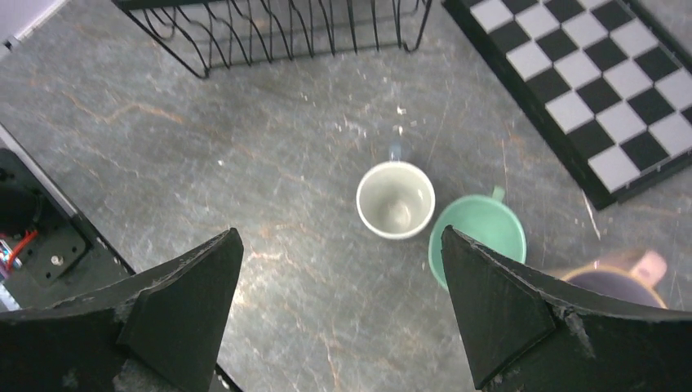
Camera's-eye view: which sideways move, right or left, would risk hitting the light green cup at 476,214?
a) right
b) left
a
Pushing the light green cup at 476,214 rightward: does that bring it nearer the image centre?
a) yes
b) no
b
